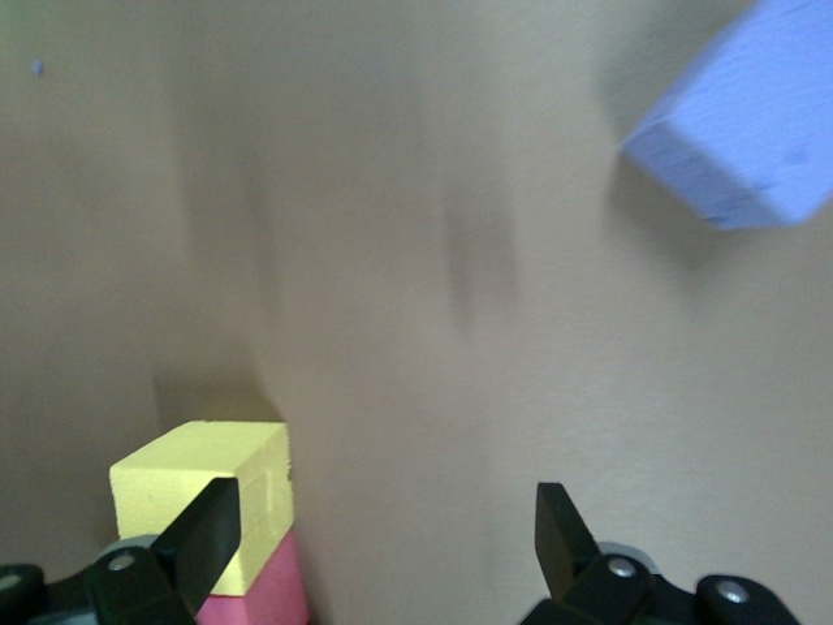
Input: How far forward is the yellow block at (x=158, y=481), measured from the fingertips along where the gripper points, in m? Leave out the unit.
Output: 0.043
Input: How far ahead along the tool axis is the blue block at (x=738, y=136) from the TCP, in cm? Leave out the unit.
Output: 1.4
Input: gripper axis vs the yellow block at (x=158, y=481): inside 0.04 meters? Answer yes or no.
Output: No.
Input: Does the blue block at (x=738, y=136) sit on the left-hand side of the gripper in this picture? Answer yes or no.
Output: No.
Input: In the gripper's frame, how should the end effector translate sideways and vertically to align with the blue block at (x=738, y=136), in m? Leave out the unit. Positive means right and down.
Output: 0.117, -0.122
